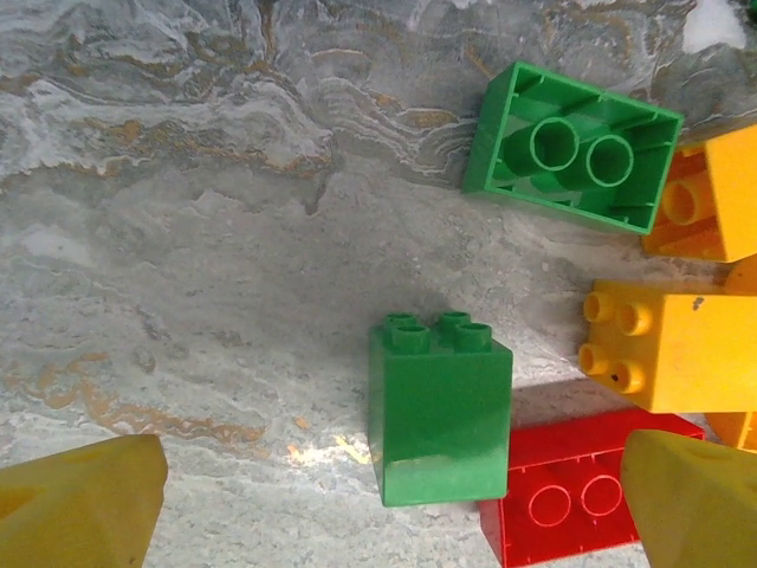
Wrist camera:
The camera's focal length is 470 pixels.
Suppose the green lego located at <440, 387> is moved to where the red lego located at <563, 508> now sits. Which way does it go in the image, right or left?
=> right
If the image were flipped so that left becomes right, which side of the green lego located at <440, 387> would the red lego located at <563, 508> be on, left or right?
=> left
